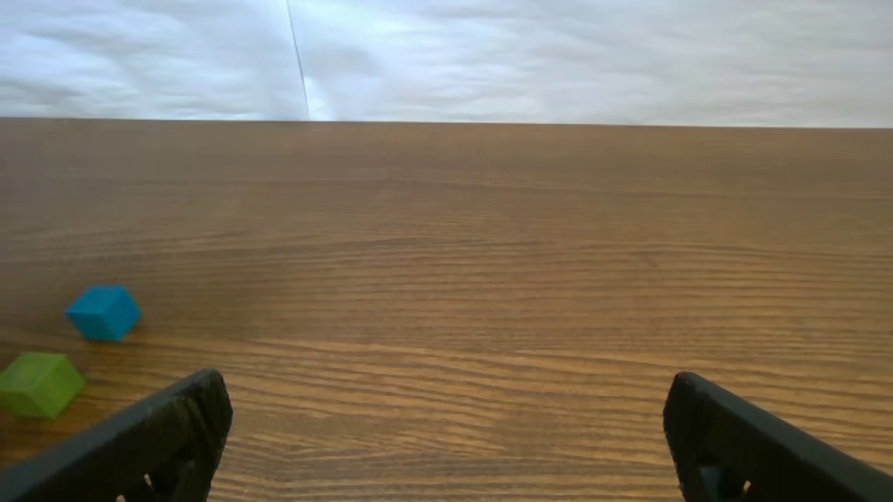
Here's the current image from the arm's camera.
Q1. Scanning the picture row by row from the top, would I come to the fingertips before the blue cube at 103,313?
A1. no

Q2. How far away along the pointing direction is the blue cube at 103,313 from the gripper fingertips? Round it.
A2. approx. 17 centimeters

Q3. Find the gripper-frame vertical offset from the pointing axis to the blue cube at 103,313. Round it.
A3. 10 centimeters down

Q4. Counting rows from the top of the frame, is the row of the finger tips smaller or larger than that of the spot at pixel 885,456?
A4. smaller

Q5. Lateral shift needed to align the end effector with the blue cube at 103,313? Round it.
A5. 23 centimeters left

